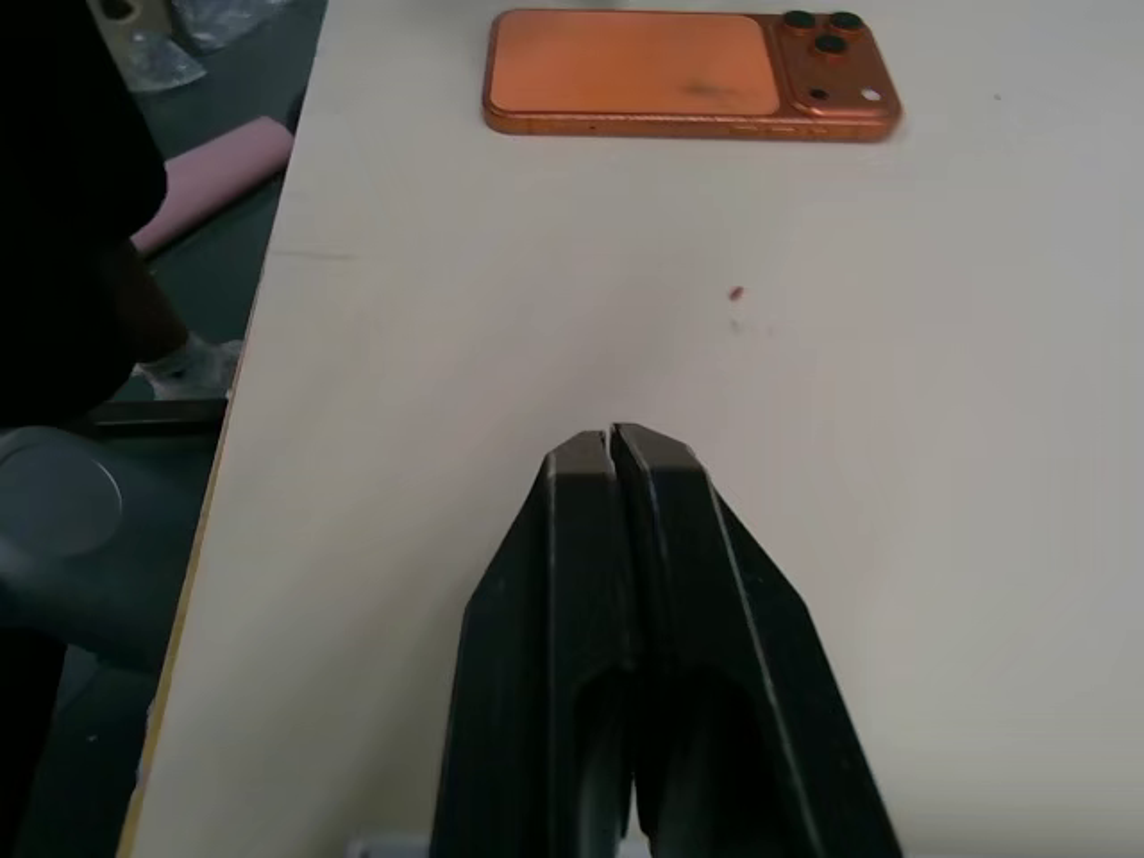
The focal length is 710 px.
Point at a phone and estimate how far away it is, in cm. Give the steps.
Pixel: (672, 88)
Edges: (487, 69), (889, 77)
Apparent size = sqrt((889 - 487)^2 + (77 - 69)^2) = 402 px
Actual size: about 14.2 cm
Depth = focal length * actual size / apparent size = 710 * 14.2 / 402 = 25.1 cm
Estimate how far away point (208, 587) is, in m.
0.15
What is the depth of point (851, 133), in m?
0.24
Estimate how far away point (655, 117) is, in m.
0.23
